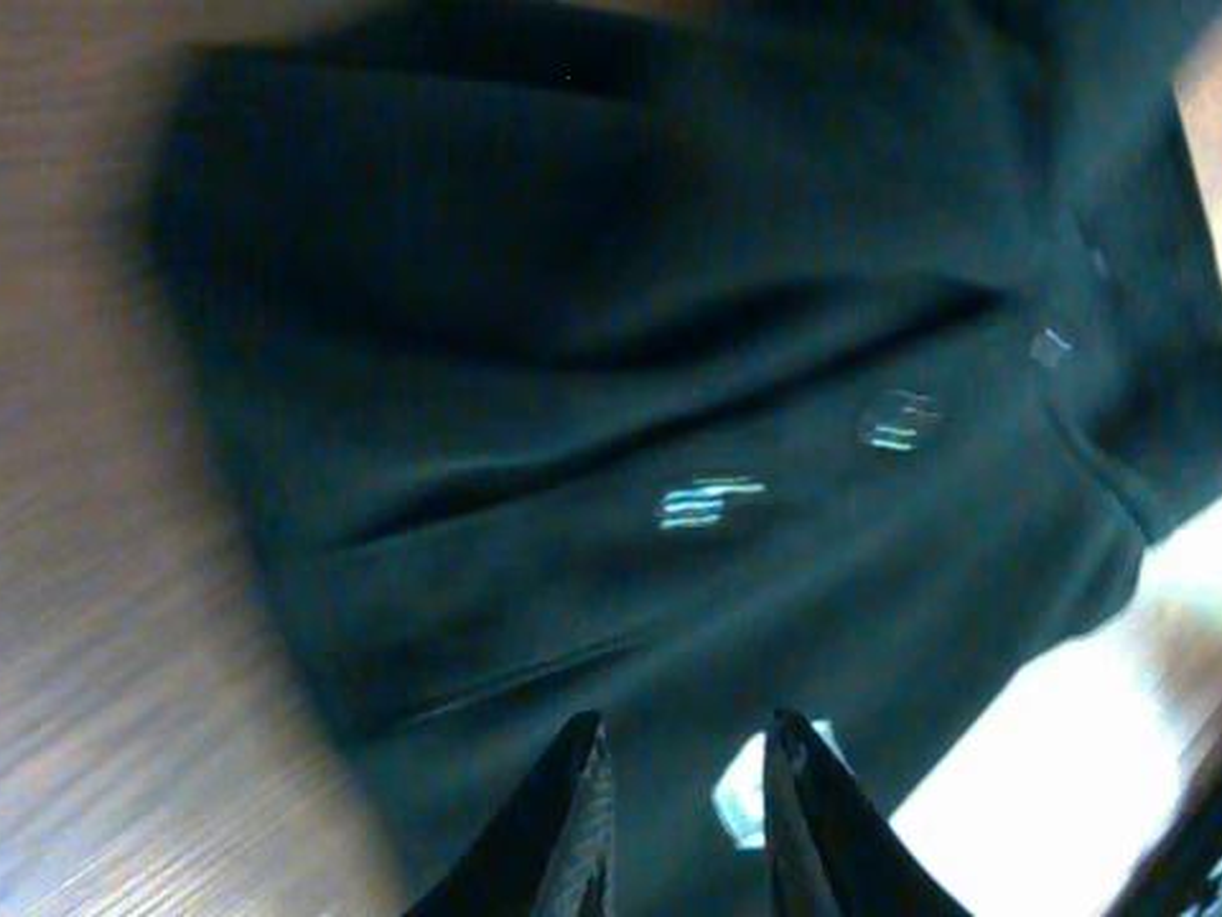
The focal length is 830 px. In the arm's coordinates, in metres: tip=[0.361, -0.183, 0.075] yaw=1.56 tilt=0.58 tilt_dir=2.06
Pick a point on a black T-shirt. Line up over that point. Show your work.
Black T-shirt: pixel (734, 380)
Where the gripper would land: (475, 551)
Error right in the picture ≈ 0.063 m
Error up in the picture ≈ 0.033 m
Picture right, in the arm's axes = (cos(yaw), sin(yaw)) = (cos(1.56), sin(1.56)) = (0.011, 1.000)
Picture up, in the arm's axes = (-sin(yaw), cos(yaw)) = (-1.000, 0.011)
Move = error right * picture right + error up * picture up = 0.063 * (0.011, 1.000) + 0.033 * (-1.000, 0.011) = (-0.032, 0.063) m
New position = tip + move = (0.361, -0.183) + (-0.032, 0.063) = (0.329, -0.120) m
Length of the move = sqrt((-0.032)^2 + 0.063^2) = 0.071 m
Lined up to begin with (within 0.02 m)? 0.071 >= 0.02, so no
